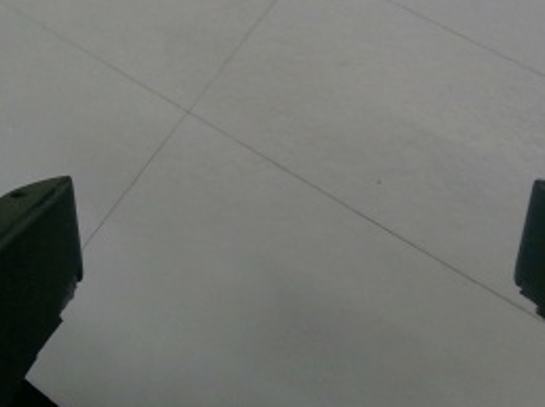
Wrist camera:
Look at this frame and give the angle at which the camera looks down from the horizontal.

74 deg

